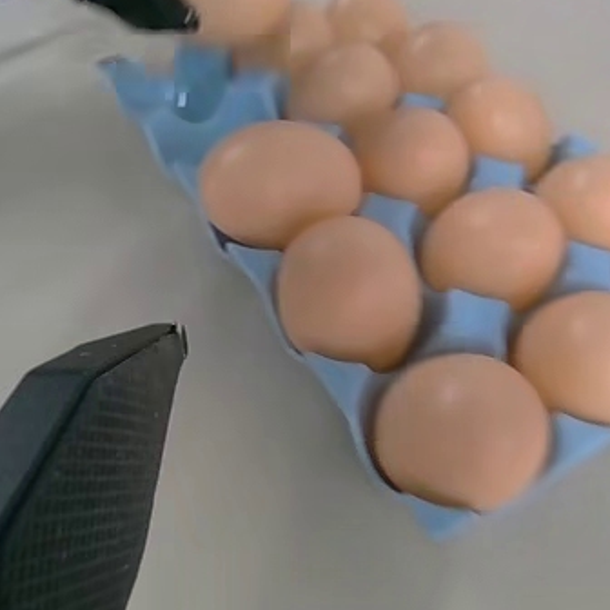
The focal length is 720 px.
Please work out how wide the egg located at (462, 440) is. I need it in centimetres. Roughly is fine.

Approx. 4 centimetres.

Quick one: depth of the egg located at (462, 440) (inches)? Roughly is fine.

Approx. 7 inches.

